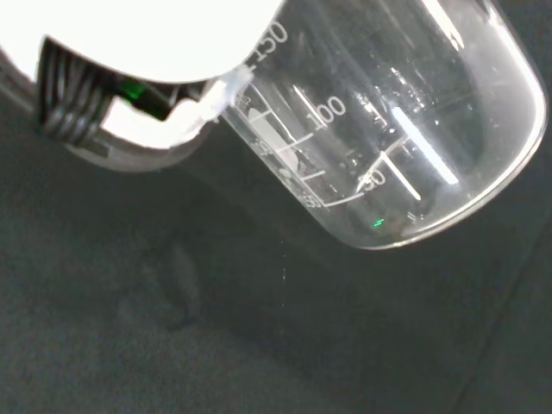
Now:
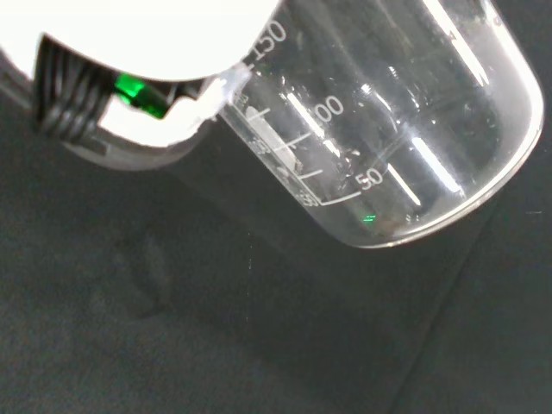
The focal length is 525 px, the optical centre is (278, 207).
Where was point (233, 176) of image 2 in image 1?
[264, 180]
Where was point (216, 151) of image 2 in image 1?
[245, 155]
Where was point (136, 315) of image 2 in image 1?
[165, 328]
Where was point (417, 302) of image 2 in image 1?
[469, 313]
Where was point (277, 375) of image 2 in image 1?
[316, 392]
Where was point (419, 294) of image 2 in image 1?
[471, 305]
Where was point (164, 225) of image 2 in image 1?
[192, 233]
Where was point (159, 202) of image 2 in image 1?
[187, 209]
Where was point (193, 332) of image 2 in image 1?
[225, 346]
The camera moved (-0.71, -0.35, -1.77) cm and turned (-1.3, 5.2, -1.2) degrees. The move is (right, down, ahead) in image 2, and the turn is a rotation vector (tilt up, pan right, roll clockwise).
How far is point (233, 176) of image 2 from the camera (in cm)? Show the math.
Same point in image 1: (264, 180)
Lens distortion: small
Without the rotation = (264, 180) rotated by (1.3, -5.2, 1.2) degrees = (217, 167)
Parallax in x = 217 - 233 = -16 px
Pixels from centre = 217 - 278 = -61 px
Depth = (focal length * move right - pixels from centre * move ahead) / parallax = (525 * (-0.71) - (-61) * (-1.77)) / (-16) = (-372.75 - 107.97) / (-16) = -480.72 / (-16) = 30.0 cm
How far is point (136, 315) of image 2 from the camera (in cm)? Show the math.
Same point in image 1: (165, 328)
Lens distortion: small
Without the rotation = (165, 328) rotated by (1.3, -5.2, 1.2) degrees = (112, 315)
Parallax in x = 112 - 136 = -24 px
Pixels from centre = 112 - 278 = -166 px
Depth = (focal length * move right - pixels from centre * move ahead) / parallax = (525 * (-0.71) - (-166) * (-1.77)) / (-24) = (-372.75 - 293.82) / (-24) = -666.57 / (-24) = 27.8 cm
